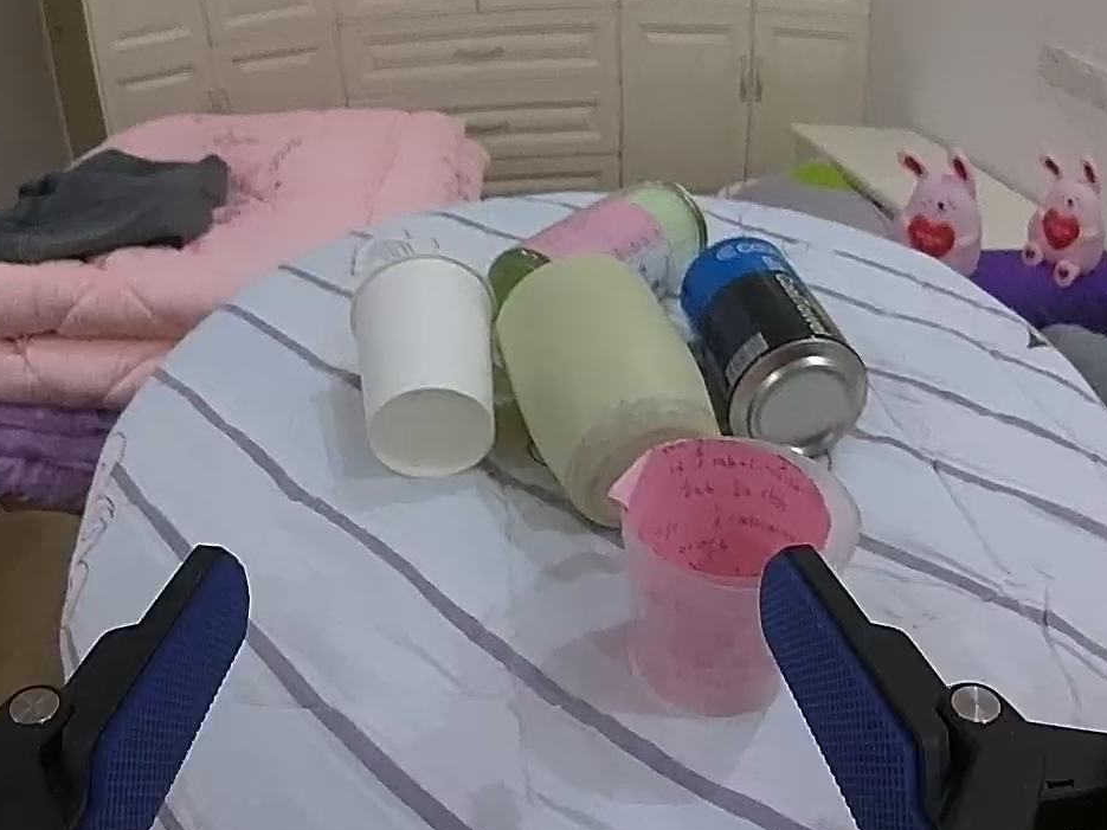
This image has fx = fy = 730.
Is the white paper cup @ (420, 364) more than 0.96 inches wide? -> Yep
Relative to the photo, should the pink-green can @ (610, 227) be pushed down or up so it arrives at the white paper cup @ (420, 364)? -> Down
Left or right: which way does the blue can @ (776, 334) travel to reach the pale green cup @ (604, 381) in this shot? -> Left
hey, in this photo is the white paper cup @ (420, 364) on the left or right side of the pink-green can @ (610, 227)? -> Left
